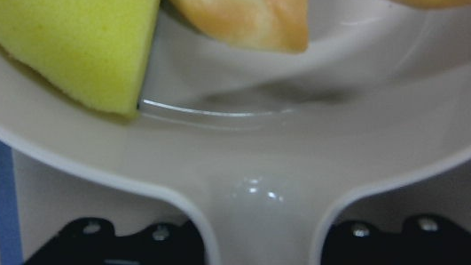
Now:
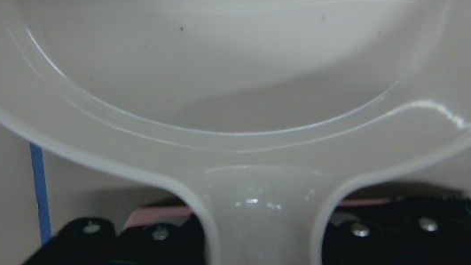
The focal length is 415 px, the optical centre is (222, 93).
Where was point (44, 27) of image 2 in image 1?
out of view
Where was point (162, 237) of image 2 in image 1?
on the gripper
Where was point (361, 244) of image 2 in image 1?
on the gripper
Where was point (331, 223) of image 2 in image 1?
on the gripper
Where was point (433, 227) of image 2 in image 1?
on the gripper
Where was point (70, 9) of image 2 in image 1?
out of view
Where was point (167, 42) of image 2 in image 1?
out of view
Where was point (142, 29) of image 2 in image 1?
out of view
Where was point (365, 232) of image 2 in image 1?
on the gripper
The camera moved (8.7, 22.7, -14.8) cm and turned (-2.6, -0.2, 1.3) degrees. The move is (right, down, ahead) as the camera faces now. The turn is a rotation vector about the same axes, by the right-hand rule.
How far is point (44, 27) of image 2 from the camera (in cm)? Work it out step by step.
Same point in image 1: out of view, so can't triangulate
Estimated depth ≈ 16.3 cm
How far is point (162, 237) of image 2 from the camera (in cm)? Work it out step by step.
Same point in image 1: it moves with the camera, so can't triangulate
Estimated depth ≈ 10.2 cm
